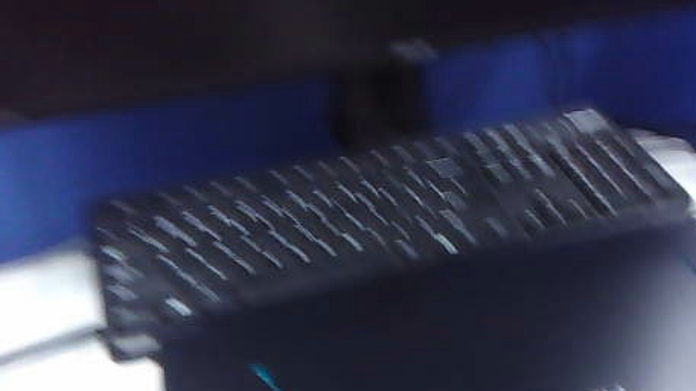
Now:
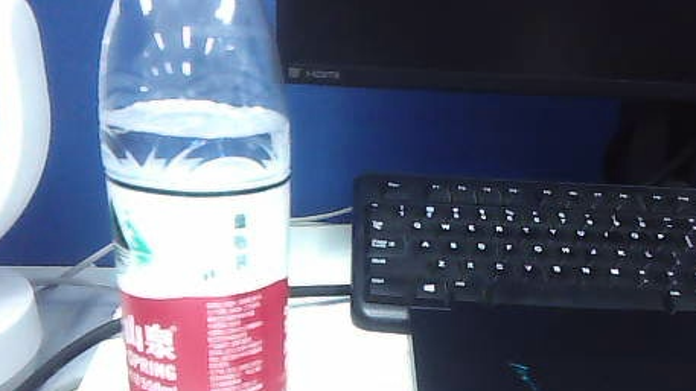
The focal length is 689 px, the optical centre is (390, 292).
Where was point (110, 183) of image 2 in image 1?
out of view
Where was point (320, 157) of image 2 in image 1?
[44, 191]
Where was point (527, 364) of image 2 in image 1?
[265, 358]
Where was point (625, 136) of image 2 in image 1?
[334, 102]
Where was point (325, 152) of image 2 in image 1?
[47, 185]
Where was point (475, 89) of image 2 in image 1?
[166, 98]
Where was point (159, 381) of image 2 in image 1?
out of view
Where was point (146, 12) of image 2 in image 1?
out of view
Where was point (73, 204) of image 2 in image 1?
out of view
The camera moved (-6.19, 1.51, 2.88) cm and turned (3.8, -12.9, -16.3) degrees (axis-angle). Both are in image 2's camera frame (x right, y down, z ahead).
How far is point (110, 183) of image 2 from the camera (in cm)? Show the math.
In image 1: out of view, so can't triangulate
Depth by eye ≈ 23.5 cm
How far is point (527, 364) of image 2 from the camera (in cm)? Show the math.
In image 1: (265, 358)
Lens distortion: small
Corrected for the turn = (265, 358) rotated by (-3.8, 12.9, 16.3) degrees = (399, 387)
Disparity in x = 399 - 527 = -128 px
Pixels from centre = 399 - 390 = 9 px
Depth = (focal length · move right - pixels from centre · move ahead) / disparity = (689 · (-6.19) - 9 · 2.88) / (-128) = (-4264.91 - 25.92) / (-128) = -4290.83 / (-128) = 33.5 cm
